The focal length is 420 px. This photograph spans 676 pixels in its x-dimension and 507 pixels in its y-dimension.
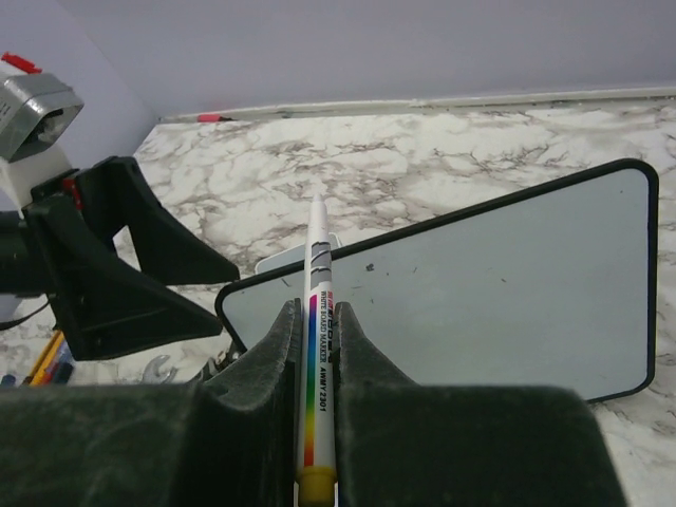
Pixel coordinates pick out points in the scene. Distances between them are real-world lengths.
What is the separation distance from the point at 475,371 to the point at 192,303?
0.714ft

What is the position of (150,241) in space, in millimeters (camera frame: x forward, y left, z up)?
(312, 144, 12)

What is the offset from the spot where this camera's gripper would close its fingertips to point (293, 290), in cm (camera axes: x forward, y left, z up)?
(13.5, 2.7, -0.4)

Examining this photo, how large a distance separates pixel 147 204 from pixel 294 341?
240 mm

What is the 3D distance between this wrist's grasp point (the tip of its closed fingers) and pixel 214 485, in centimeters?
10.2

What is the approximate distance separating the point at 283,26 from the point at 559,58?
40.9 centimetres

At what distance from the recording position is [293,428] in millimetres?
92

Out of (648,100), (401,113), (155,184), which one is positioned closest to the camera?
(648,100)

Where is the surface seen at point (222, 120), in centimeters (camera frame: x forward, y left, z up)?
(83.5, 24.1, 27.5)

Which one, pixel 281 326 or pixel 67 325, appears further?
pixel 67 325

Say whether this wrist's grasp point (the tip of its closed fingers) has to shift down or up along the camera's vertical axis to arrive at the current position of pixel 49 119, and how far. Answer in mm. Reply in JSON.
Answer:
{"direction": "up", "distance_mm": 94}

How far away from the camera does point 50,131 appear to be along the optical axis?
23.2 cm

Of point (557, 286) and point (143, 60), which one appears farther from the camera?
point (143, 60)

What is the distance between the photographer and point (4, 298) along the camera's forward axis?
0.722 m

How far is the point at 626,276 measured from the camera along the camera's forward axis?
0.278m

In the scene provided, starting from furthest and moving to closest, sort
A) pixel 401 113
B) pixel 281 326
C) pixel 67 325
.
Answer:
1. pixel 401 113
2. pixel 67 325
3. pixel 281 326

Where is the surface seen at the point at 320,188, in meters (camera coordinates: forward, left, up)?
(0.625, 0.031, 0.103)

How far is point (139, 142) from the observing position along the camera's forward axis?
93.8 centimetres

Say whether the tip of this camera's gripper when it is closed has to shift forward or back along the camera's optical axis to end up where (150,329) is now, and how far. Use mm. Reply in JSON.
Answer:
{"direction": "forward", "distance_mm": 107}

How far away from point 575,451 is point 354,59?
0.710 meters

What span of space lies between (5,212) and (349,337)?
269mm

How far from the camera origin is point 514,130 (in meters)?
0.565

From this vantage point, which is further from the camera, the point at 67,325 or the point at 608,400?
the point at 608,400

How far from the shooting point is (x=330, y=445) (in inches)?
3.68

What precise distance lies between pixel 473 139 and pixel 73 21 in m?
0.781

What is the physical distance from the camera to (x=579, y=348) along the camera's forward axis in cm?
31.3

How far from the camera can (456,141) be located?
1.934 ft
